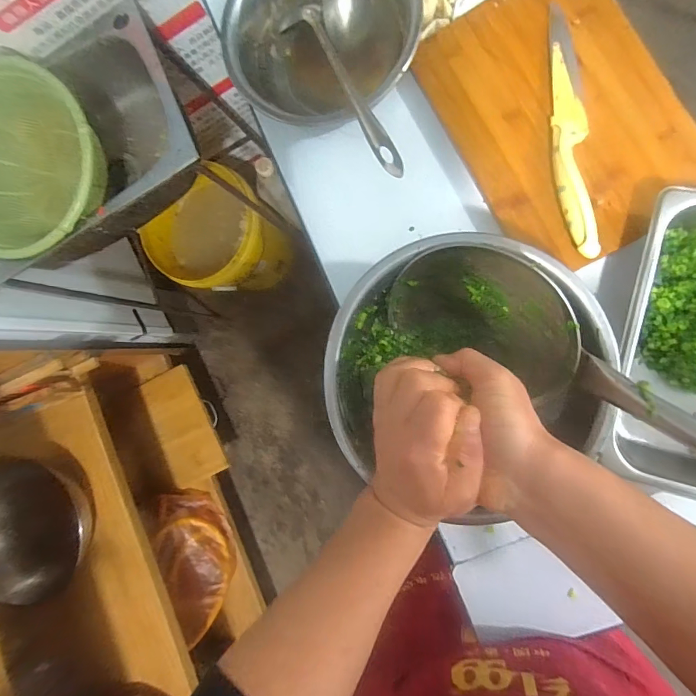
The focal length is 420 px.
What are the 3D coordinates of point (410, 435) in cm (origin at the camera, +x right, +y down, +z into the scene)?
(4.2, 5.7, 28.0)

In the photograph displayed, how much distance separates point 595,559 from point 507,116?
1.337 feet

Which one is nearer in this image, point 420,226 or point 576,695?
point 576,695

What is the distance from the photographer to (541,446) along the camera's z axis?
26.5 cm

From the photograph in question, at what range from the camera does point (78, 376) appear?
2.967ft

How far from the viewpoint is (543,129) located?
0.410m

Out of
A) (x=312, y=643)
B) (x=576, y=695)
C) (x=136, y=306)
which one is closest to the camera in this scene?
(x=312, y=643)

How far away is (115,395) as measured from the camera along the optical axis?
1309 millimetres

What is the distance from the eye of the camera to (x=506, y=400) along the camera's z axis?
0.274 meters

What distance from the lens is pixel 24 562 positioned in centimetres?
93.8

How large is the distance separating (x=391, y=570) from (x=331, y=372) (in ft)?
0.543

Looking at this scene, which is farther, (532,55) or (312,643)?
(532,55)

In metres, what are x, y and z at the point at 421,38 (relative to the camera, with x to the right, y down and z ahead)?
(0.081, -0.338, 0.440)

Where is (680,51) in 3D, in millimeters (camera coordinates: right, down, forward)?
(964, -859, 1132)

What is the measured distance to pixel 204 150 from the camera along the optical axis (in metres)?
1.079

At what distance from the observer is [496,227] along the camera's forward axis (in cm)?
44.1

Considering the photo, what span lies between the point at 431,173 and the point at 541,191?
12.1cm

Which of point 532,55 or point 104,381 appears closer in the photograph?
point 532,55

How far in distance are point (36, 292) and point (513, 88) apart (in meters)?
0.939

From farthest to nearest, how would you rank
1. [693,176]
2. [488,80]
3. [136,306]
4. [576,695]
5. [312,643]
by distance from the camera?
[136,306]
[488,80]
[693,176]
[576,695]
[312,643]

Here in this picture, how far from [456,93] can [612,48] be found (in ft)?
0.504

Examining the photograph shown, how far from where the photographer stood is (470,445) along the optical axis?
0.275 metres

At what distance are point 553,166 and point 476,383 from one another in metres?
0.262
